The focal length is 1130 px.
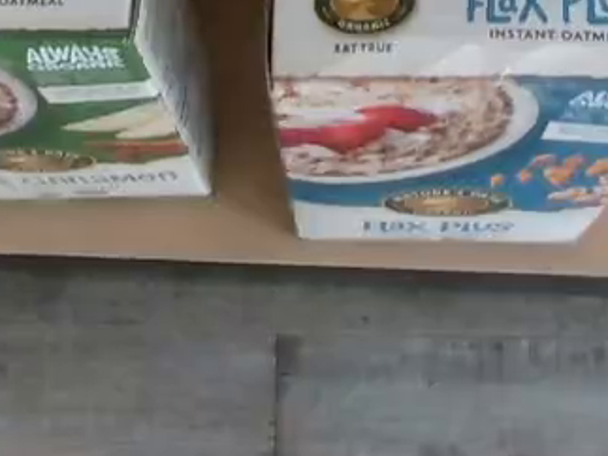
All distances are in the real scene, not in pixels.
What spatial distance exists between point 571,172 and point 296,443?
24.7 centimetres

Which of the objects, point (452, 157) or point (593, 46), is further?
point (452, 157)

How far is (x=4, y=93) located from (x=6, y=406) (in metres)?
0.274

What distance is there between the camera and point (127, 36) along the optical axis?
0.333 metres

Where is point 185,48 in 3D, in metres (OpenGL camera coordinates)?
(-0.044, 0.067, -0.422)

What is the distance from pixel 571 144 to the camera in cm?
37.5

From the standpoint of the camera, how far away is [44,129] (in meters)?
0.408

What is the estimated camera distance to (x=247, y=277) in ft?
1.979

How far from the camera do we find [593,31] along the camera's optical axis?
1.062 feet

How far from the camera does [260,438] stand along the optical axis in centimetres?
58.8

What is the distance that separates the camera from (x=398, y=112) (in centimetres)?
35.0

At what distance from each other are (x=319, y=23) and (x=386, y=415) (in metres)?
0.303

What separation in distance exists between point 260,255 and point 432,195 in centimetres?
11.9

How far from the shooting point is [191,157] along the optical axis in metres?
0.461

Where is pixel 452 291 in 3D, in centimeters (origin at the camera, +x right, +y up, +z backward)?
(7.8, -3.3, -59.6)

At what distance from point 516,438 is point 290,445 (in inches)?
4.53

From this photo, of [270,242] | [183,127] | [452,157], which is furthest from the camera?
[270,242]

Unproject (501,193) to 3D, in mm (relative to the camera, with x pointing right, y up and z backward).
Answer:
(74, 13, -426)

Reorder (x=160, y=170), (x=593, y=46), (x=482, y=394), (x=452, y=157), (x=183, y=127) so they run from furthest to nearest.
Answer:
(x=482, y=394), (x=160, y=170), (x=183, y=127), (x=452, y=157), (x=593, y=46)

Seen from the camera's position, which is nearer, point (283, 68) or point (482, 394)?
point (283, 68)

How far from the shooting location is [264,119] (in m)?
0.532

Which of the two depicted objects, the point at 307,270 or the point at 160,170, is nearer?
the point at 160,170

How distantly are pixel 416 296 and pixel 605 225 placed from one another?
4.49 inches
